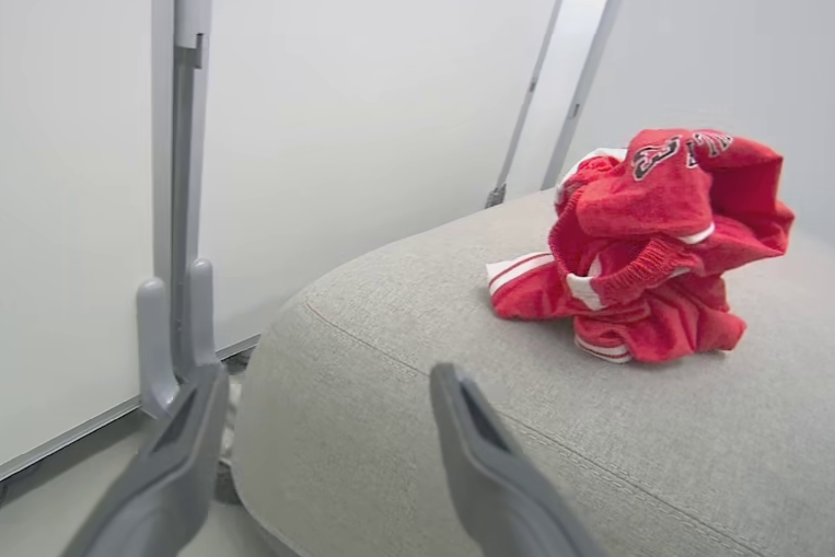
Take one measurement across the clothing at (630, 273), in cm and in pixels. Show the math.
Actual size: about 15.2 cm
Opposite edges: (596, 356), (690, 129)
Size in pixels = sqrt((690 - 596)^2 + (356 - 129)^2) = 246 px
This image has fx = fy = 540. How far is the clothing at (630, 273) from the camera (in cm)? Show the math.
Depth = focal length * actual size / size in pixels = 540 * 15.2 / 246 = 33.4 cm
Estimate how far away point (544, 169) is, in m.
1.456
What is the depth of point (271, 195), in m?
0.751
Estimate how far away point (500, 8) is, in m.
1.058
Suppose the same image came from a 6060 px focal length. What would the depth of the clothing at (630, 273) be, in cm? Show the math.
Depth = focal length * actual size / size in pixels = 6060 * 15.2 / 246 = 374.4 cm
